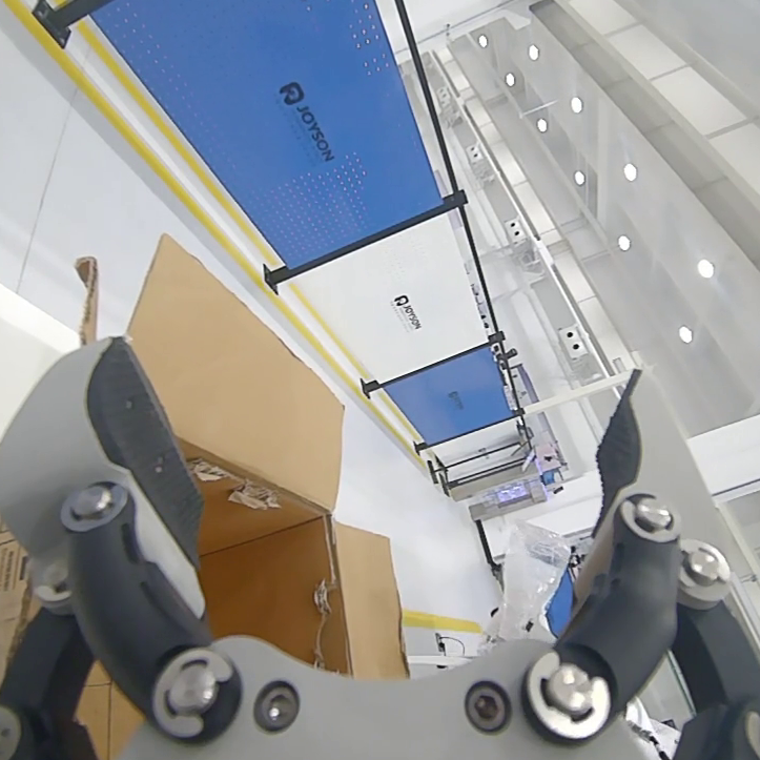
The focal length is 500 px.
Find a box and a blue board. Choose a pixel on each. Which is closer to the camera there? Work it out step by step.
Box: at (291, 578), depth ≈ 50.5 cm
Blue board: at (259, 42), depth ≈ 184.4 cm
Comparison: 50.5 < 184.4
Closer: box
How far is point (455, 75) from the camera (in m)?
8.51
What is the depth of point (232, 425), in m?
0.37
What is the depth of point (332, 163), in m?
2.29
